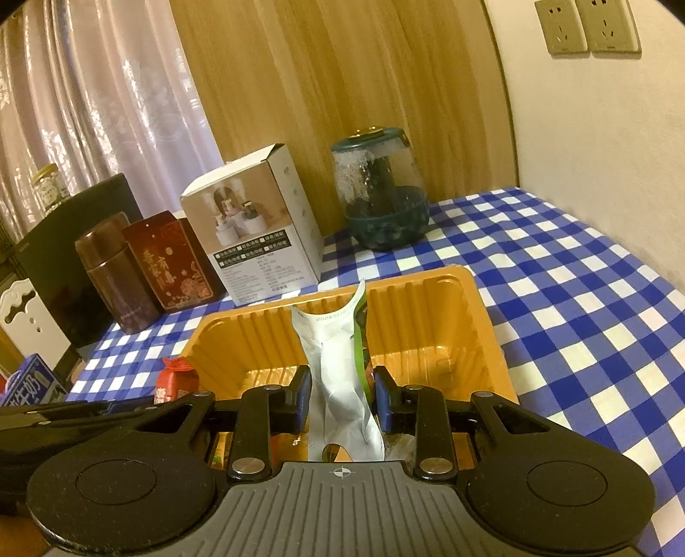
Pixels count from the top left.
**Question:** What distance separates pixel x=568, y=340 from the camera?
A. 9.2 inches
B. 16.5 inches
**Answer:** A.

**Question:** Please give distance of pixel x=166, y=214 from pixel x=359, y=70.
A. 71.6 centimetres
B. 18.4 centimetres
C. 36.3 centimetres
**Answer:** C.

